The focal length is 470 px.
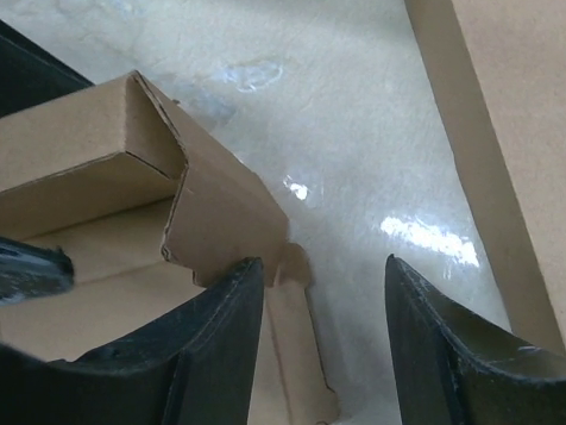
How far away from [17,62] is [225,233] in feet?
0.254

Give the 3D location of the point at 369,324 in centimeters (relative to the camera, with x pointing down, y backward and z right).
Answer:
(4.2, -17.4, 3.3)

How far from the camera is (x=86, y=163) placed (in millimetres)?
111

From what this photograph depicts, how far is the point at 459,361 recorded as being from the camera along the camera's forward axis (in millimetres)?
66

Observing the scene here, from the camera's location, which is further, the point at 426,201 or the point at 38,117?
the point at 426,201

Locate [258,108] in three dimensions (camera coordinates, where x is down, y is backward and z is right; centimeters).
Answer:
(-4.3, -19.8, -1.0)

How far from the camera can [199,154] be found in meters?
0.119

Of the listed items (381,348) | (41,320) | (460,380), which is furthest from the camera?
(41,320)

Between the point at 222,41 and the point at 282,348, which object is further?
the point at 222,41

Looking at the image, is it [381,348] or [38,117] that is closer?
[38,117]

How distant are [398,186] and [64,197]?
114 mm

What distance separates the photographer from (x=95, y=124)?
11.3cm

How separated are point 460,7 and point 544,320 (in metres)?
0.093

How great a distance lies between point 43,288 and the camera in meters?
0.124

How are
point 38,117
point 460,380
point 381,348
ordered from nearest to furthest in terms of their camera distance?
point 460,380, point 38,117, point 381,348

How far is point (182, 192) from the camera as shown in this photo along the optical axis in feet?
0.365

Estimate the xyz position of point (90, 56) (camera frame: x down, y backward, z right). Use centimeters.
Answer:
(-7.2, -22.4, -8.9)

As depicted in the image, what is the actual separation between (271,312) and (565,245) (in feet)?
0.356

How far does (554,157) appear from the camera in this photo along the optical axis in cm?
11.9

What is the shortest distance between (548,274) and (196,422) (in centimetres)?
9.3

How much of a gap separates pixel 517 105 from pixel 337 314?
98mm

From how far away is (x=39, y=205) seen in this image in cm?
13.3

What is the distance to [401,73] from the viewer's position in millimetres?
184
